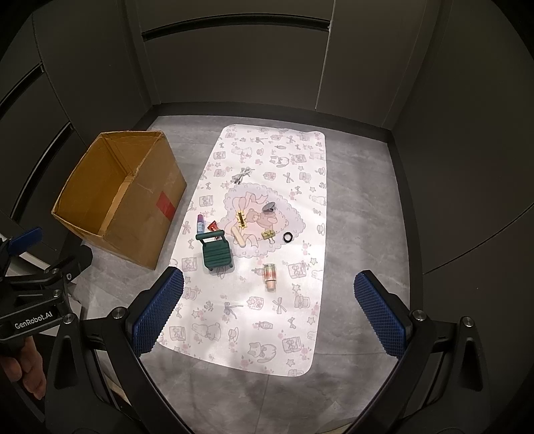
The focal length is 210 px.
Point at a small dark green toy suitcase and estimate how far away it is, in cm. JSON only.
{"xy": [217, 254], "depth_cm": 46.3}
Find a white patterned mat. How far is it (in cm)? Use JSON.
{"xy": [284, 327], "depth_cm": 41.6}
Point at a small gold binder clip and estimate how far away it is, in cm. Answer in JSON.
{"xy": [268, 234], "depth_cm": 52.2}
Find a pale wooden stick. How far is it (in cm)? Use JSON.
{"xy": [239, 235], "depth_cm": 51.9}
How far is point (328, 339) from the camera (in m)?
0.398
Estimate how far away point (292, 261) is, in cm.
49.7
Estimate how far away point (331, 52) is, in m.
0.448
